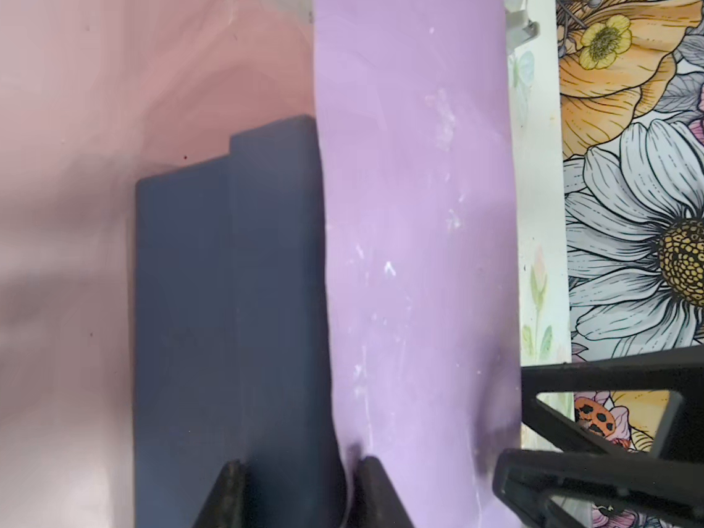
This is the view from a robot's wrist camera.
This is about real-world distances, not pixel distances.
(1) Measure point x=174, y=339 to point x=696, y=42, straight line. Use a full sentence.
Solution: The distance of point x=174, y=339 from point x=696, y=42 is about 68.3 cm.
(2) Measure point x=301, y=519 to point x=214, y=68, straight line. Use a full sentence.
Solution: The distance of point x=301, y=519 from point x=214, y=68 is about 14.1 cm.
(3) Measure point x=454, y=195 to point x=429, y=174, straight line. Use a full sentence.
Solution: The distance of point x=454, y=195 from point x=429, y=174 is about 1.5 cm.
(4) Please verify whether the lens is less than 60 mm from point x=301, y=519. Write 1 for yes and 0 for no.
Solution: 0
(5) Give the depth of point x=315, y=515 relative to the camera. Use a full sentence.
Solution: Point x=315, y=515 is at a depth of 8.1 cm.
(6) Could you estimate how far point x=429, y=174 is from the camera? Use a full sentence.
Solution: The distance between the lens and point x=429, y=174 is 10.9 cm.
